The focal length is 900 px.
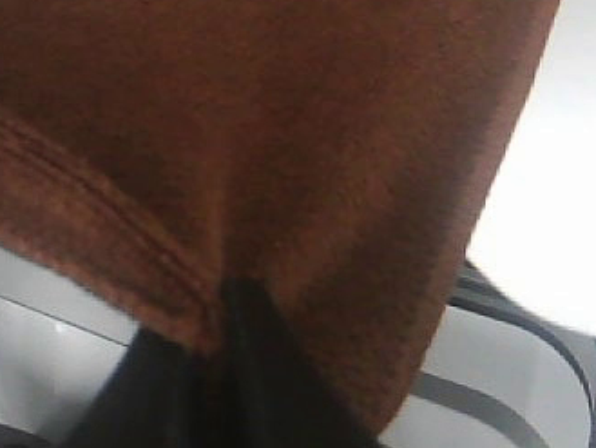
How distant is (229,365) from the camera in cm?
9.8

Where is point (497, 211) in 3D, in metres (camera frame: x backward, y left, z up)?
(-0.315, -0.066, 0.005)

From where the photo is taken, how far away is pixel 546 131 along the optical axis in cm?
30.4

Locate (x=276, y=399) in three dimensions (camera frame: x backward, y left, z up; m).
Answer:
(-0.090, 0.002, -0.017)

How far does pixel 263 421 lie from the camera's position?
86mm

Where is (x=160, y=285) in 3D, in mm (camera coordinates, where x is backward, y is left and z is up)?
(-109, 17, -7)

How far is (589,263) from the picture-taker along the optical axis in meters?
0.308

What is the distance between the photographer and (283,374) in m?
0.094

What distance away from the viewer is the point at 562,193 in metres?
0.306

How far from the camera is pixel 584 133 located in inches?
11.81

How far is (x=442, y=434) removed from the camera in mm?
551

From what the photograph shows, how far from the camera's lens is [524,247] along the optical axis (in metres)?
0.314
